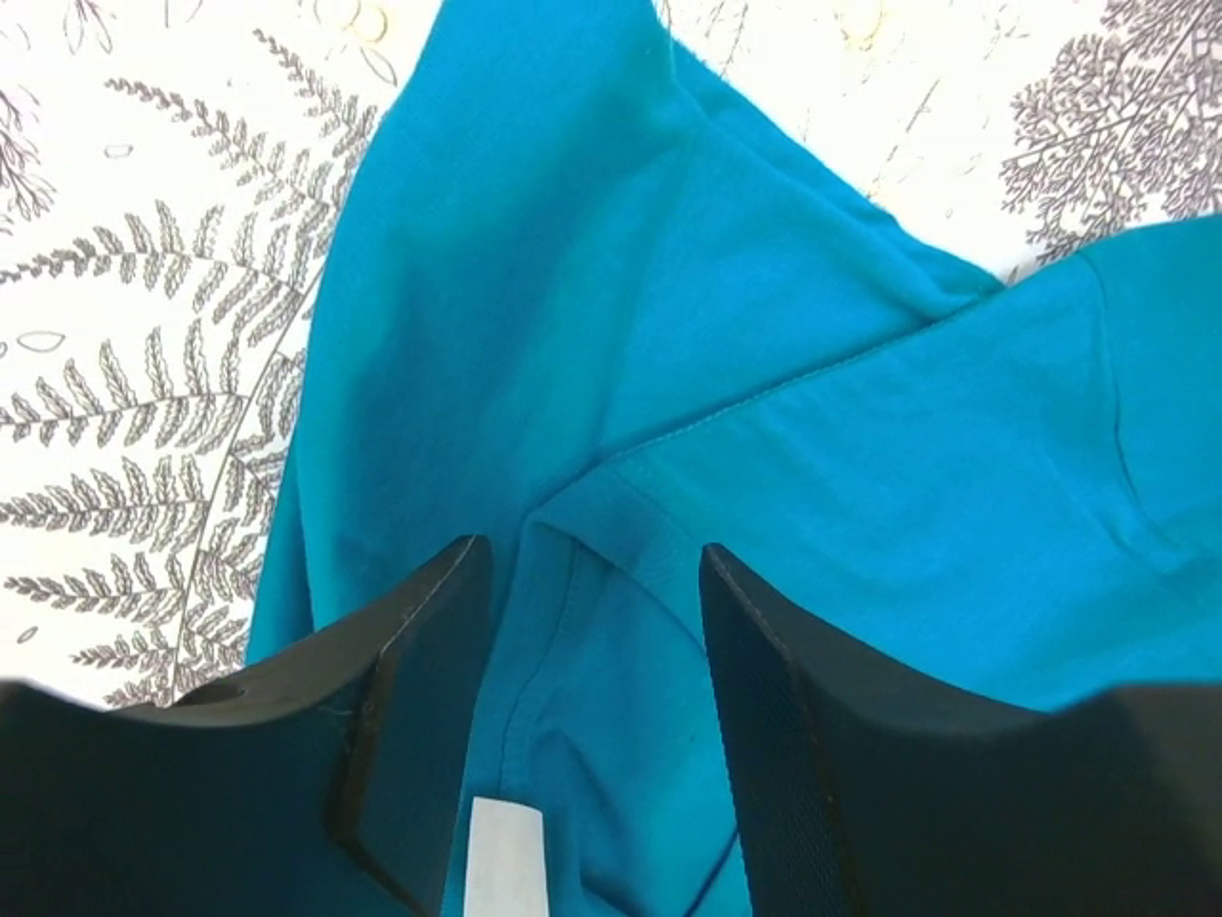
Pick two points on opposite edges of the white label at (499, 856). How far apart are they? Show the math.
Actual size ≈ 1.8 cm
Edge pixels: (468, 856), (545, 856)
Size in the image = 545 - 468 = 77 px
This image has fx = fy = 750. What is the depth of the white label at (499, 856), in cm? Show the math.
Distance from the camera = focal length * actual size / size in the image = 750 * 1.8 / 77 = 17.5 cm
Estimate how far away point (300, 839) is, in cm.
6.0
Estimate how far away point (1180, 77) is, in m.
0.18
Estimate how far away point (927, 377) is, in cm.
17.7
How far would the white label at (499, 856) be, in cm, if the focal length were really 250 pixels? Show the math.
Distance from the camera = focal length * actual size / size in the image = 250 * 1.8 / 77 = 5.8 cm
